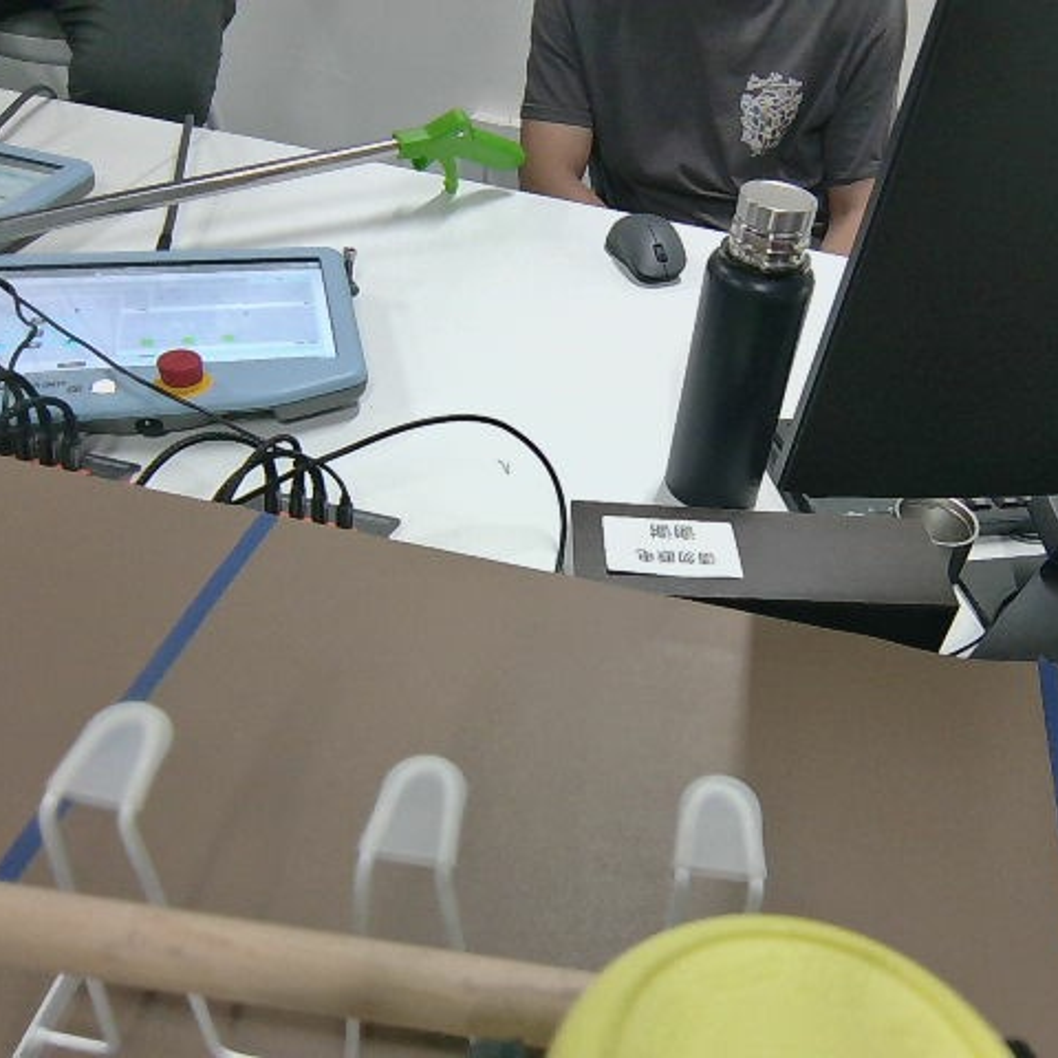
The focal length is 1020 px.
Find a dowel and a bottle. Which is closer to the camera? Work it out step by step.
Dowel: pixel (139, 946), depth ~ 17.8 cm
Bottle: pixel (757, 287), depth ~ 62.7 cm
Comparison: 17.8 < 62.7
Closer to the camera: dowel
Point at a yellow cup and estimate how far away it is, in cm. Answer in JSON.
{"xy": [737, 986], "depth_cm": 16.3}
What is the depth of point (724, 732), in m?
0.454
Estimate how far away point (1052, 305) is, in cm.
48.2
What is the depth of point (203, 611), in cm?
46.4
